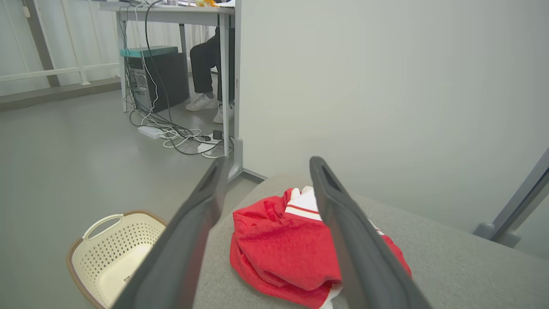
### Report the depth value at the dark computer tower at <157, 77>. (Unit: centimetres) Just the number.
171.2

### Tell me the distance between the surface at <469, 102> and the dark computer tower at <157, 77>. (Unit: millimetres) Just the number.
1954

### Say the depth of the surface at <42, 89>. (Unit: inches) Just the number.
74.9

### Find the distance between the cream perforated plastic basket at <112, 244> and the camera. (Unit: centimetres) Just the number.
62.4

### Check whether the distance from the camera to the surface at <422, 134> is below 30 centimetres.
No.

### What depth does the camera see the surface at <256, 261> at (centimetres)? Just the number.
27.8

